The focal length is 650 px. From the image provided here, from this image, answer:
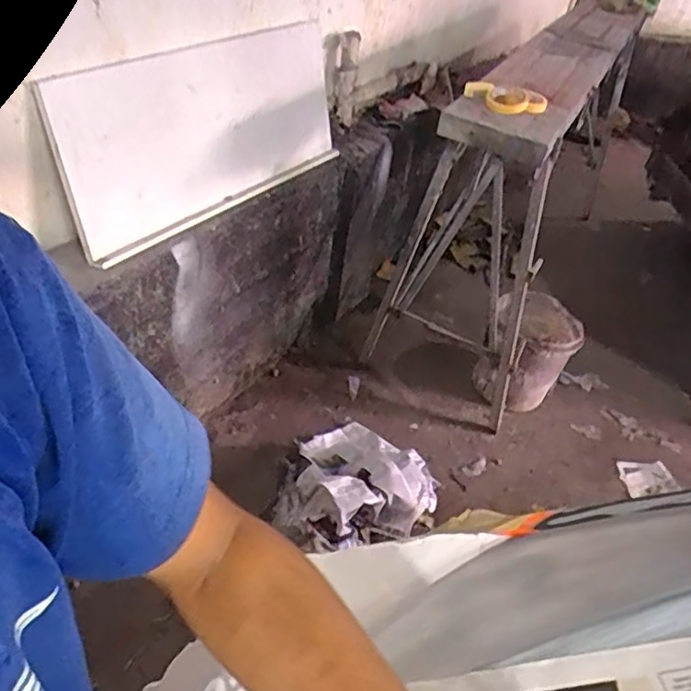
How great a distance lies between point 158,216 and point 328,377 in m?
0.93

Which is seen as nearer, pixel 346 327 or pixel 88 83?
pixel 88 83

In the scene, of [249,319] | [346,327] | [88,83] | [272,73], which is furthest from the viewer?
[346,327]

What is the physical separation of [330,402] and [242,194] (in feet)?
2.46

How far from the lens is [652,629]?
0.46 meters

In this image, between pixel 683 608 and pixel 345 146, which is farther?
pixel 345 146

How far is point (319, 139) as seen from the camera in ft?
5.85

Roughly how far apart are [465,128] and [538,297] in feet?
2.95

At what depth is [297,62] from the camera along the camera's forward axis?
5.425ft

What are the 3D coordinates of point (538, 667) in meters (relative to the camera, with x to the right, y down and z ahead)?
(0.134, 0.225, 0.451)

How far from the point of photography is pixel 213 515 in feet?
1.33

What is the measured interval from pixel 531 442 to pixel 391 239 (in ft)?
3.01

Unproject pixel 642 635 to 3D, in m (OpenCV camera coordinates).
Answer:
(0.211, 0.206, 0.458)

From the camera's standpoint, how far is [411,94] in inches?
90.14

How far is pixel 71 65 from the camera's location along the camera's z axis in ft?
3.83

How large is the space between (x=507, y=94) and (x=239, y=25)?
2.095ft

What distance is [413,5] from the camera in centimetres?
211.5

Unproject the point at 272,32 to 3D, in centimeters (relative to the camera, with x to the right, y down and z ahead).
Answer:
(-17.7, -75.8, 156.5)

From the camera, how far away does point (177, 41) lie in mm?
1364

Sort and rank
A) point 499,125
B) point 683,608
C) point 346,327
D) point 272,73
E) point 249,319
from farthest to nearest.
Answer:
point 346,327, point 249,319, point 272,73, point 499,125, point 683,608

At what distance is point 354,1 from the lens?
1.78 meters

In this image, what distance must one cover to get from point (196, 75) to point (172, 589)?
129.1cm

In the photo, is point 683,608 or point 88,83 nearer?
point 683,608
